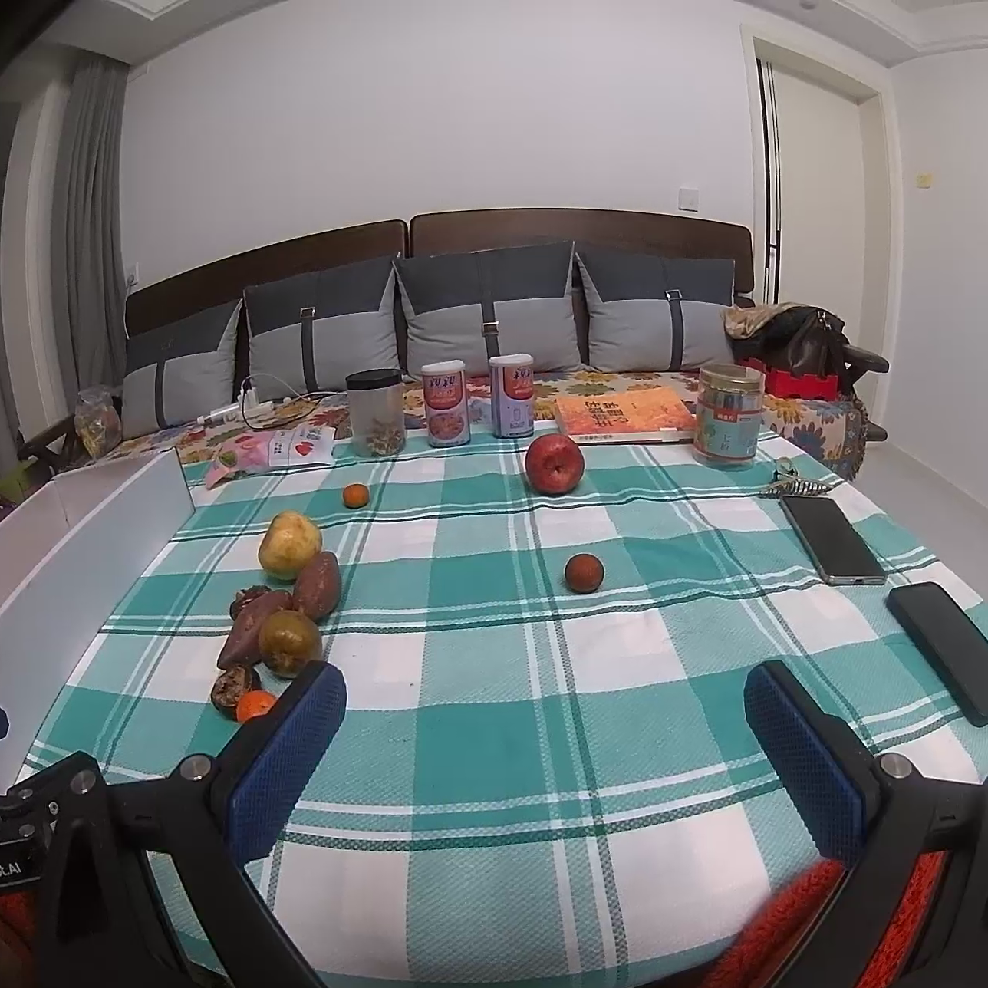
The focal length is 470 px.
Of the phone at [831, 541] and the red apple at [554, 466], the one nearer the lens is the phone.
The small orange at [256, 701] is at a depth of 25 centimeters.
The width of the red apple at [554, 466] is 7 centimeters.
